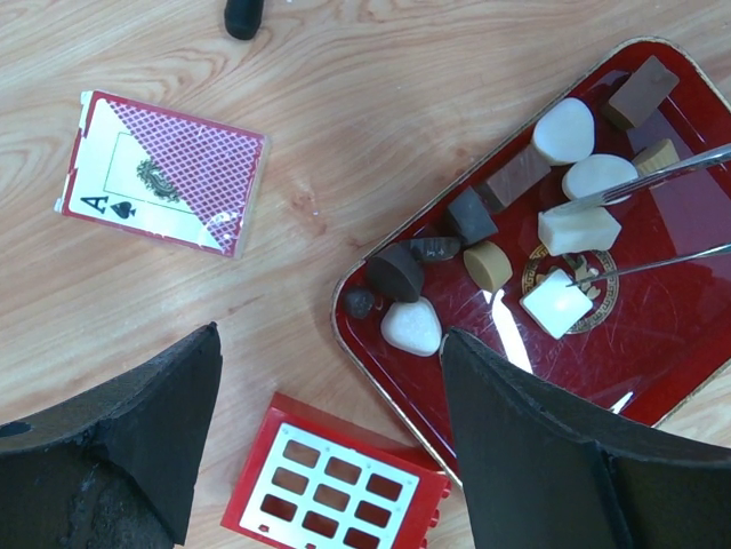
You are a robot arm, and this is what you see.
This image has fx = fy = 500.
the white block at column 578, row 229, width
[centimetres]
2.1 cm
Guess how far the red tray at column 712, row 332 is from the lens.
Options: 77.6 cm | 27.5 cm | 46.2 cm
27.5 cm
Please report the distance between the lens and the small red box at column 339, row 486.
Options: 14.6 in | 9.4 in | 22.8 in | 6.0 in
9.4 in
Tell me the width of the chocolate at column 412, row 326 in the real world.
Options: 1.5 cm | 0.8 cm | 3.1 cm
3.1 cm
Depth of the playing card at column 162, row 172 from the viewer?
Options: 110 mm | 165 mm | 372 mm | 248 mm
248 mm
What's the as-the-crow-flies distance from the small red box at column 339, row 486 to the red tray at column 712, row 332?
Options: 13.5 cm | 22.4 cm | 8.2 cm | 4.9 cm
22.4 cm
